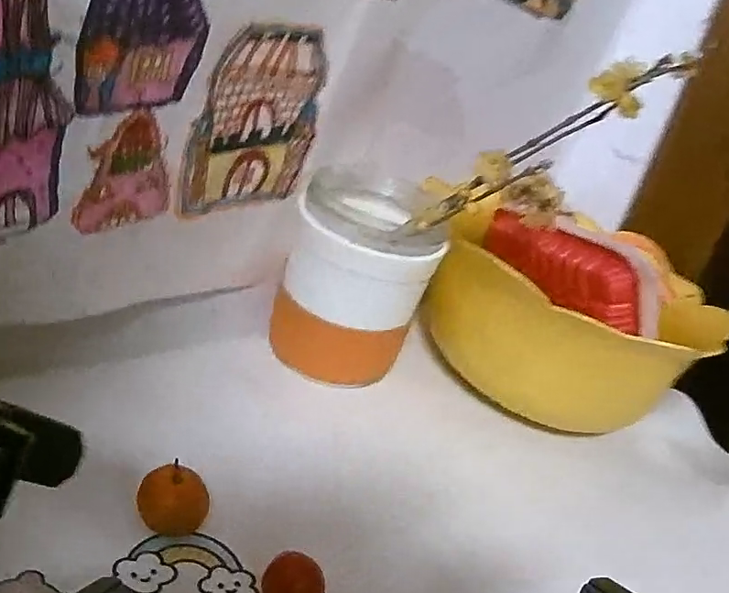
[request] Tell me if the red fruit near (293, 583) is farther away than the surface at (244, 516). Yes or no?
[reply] No.
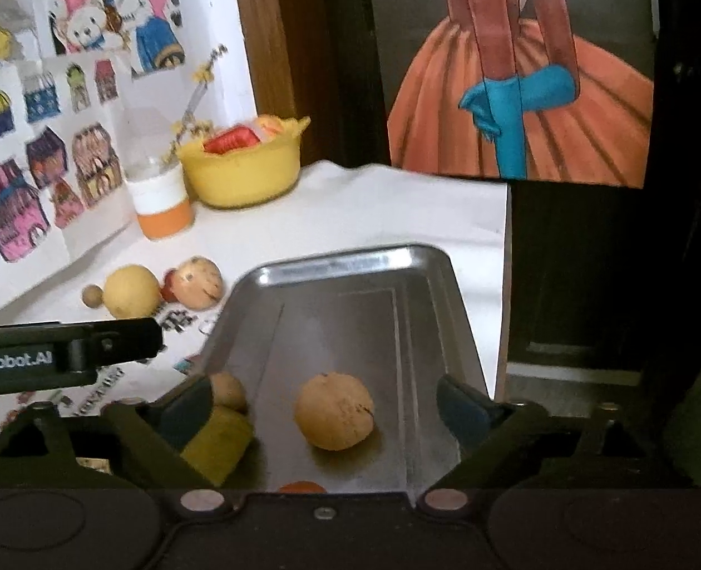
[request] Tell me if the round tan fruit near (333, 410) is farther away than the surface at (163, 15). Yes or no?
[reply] No.
